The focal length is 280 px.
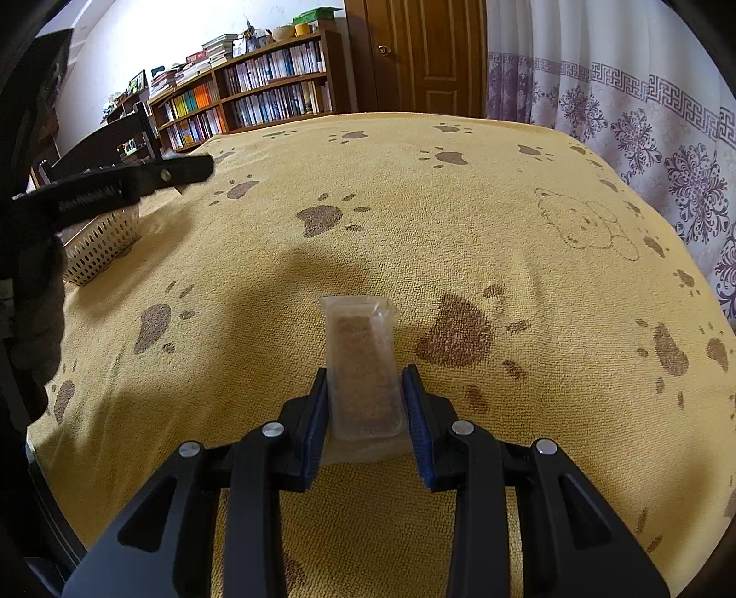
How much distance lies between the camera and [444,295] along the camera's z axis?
15.6 cm

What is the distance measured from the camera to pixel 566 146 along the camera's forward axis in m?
0.334

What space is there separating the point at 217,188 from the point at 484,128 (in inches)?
16.45

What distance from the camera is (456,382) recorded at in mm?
122

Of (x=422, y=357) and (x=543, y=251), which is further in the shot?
(x=543, y=251)

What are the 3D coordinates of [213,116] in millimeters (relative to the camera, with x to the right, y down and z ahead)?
(-1098, -1344, 1488)

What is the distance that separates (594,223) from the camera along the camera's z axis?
19.2 centimetres

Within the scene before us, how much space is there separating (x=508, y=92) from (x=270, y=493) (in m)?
1.468

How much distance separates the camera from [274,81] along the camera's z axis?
4.128 feet

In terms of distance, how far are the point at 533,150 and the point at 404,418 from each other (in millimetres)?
406

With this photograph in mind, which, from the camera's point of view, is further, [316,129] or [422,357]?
[316,129]

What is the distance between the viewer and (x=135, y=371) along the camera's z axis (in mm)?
140

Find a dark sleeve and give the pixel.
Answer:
(31, 294)

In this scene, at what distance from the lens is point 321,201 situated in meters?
0.242

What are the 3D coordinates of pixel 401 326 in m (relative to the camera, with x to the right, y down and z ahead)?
(0.019, 0.012, 0.146)

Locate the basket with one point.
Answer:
[104, 239]

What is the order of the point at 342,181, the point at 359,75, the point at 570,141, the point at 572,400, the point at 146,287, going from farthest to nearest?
1. the point at 359,75
2. the point at 570,141
3. the point at 342,181
4. the point at 146,287
5. the point at 572,400

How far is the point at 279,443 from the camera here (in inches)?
2.70

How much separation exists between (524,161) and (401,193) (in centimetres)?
18.8
